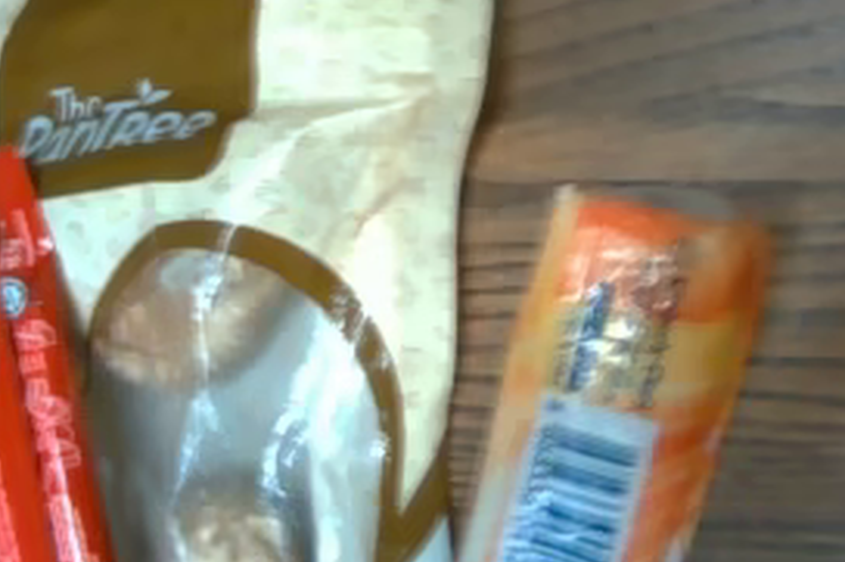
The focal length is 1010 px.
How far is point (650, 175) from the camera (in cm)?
17.9
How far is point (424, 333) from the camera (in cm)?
18.5
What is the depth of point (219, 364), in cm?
18.5
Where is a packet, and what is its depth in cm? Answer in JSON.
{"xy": [644, 302], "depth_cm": 12.7}
